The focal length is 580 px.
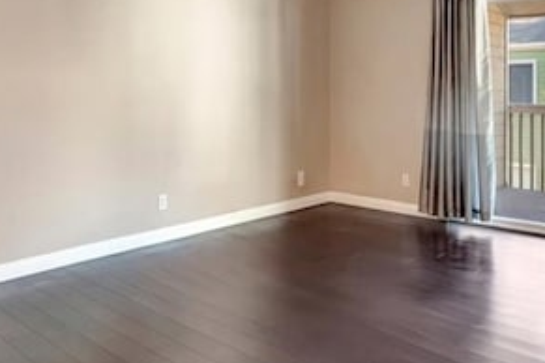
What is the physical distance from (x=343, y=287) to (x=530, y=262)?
1358mm

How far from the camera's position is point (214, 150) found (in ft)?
16.4

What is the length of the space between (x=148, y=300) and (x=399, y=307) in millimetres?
1379

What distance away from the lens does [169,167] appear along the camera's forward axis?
466 cm

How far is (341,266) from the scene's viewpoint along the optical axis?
153 inches

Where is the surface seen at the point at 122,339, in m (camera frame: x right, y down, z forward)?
(-0.67, 0.72, 2.86)

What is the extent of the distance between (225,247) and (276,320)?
4.94ft

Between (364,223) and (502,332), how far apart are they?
2.47 metres

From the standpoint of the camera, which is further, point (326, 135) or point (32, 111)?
point (326, 135)

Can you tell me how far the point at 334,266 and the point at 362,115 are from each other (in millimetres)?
2311

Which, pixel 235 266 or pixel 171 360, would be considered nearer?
pixel 171 360

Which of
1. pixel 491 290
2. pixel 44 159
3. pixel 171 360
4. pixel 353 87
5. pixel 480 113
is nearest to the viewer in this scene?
pixel 171 360

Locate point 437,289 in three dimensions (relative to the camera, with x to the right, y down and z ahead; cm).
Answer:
(97, 63, 337)

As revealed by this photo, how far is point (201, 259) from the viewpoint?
415cm

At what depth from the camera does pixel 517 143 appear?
5.22m

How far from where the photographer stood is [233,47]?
504 centimetres

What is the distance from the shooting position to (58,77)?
12.9ft

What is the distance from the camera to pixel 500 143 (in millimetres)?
4990

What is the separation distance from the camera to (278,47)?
5.45 m

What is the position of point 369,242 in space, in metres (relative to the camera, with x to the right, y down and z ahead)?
(0.77, 0.47, 4.50)

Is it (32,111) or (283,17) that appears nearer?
(32,111)

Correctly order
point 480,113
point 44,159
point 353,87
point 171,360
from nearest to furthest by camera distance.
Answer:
point 171,360
point 44,159
point 480,113
point 353,87

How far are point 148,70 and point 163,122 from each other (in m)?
0.41
